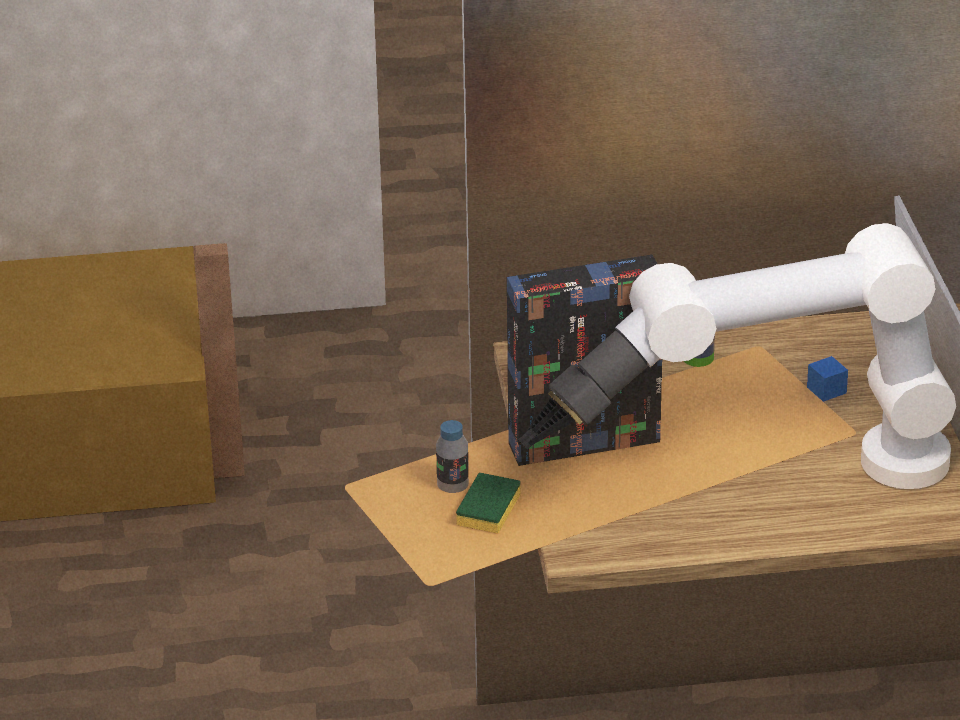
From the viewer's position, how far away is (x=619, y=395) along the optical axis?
4031mm

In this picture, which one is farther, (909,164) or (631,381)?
(909,164)

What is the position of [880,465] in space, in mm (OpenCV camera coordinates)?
(545, 144, 3994)

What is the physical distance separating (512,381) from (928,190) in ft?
2.856

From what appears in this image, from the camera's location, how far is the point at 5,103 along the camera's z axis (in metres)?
5.624

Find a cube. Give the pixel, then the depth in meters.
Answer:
(827, 378), 4.150 meters

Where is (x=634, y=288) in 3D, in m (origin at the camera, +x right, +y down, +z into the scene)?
(0.206, -0.095, 3.909)

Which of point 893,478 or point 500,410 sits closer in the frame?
point 893,478

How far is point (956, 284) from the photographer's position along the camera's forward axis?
4.622 meters

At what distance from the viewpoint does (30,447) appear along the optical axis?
5.343 m

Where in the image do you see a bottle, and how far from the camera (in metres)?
(452, 458), 3.975 metres

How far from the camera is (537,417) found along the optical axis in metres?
3.911

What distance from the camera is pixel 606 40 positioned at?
429.2 centimetres

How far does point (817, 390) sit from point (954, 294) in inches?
21.70

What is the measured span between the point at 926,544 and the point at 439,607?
1479mm

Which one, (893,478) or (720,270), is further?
(720,270)

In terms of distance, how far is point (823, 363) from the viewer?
4177mm

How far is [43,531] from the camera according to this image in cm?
540.8

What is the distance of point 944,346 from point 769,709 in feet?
3.657
